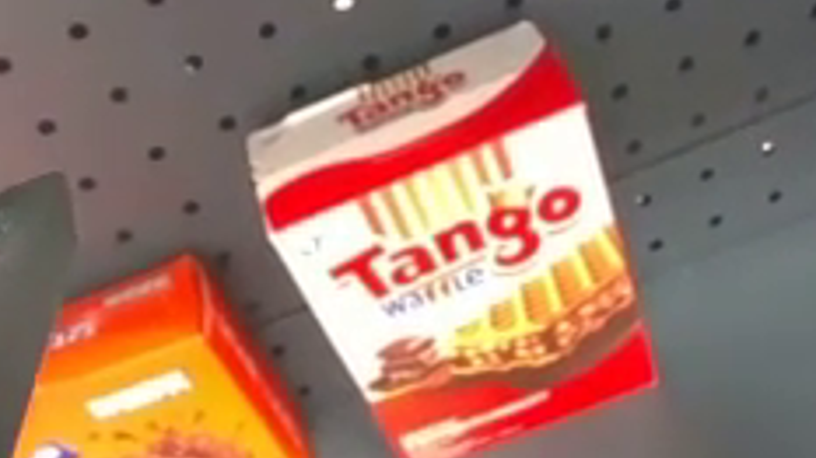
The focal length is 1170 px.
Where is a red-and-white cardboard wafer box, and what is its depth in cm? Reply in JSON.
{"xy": [432, 176], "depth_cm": 30.1}
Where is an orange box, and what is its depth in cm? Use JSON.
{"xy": [159, 449], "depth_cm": 35.3}
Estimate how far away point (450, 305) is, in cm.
33.2
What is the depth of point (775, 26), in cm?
37.0
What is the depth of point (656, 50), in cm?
36.2
